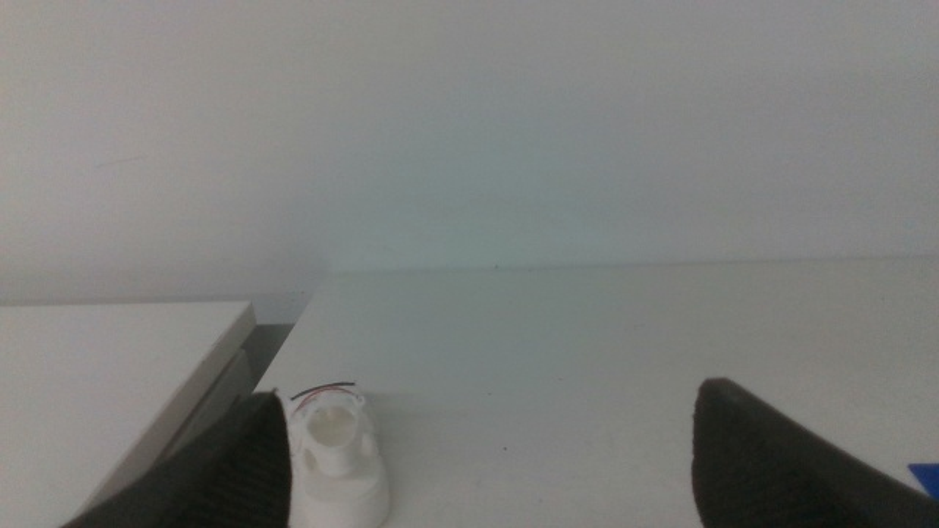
Question: Based on the wrist camera, what up or down move of the end effector aligns it with the small white plastic-looking shoe at <341, 497>, in centimeters? Digits only. Use signs: + is up.
Answer: -16.7

Question: Does the end effector need a leftward or rightward shift to align with the small white plastic-looking shoe at <341, 497>?
Answer: left

